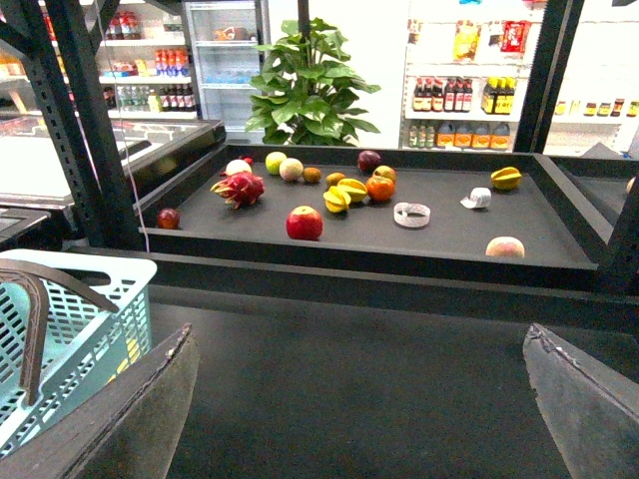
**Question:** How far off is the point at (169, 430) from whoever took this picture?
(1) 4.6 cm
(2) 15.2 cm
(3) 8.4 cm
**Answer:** (3)

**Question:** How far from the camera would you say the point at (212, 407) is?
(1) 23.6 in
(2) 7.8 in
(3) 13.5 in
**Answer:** (1)

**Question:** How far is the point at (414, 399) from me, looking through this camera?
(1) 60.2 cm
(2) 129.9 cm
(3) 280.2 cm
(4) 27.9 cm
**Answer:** (1)

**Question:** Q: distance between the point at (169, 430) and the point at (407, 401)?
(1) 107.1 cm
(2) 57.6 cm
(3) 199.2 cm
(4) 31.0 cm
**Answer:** (2)

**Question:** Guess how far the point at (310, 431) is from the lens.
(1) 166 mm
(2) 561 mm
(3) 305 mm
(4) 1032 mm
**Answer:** (2)

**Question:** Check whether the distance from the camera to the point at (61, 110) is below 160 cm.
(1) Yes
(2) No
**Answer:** (1)

